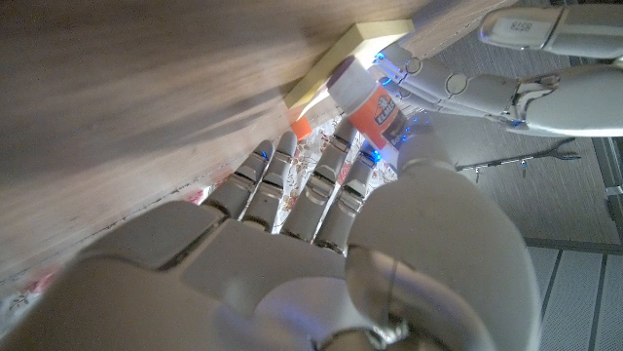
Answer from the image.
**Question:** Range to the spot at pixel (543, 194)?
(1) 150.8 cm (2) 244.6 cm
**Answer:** 1

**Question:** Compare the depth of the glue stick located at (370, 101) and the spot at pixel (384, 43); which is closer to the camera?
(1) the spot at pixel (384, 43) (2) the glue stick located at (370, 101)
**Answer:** 2

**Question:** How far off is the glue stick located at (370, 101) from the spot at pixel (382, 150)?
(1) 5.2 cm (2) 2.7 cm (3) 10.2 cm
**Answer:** 2

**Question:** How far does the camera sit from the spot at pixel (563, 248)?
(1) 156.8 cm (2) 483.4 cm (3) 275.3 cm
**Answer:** 1

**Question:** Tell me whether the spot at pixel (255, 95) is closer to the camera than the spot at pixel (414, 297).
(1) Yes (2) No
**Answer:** 2

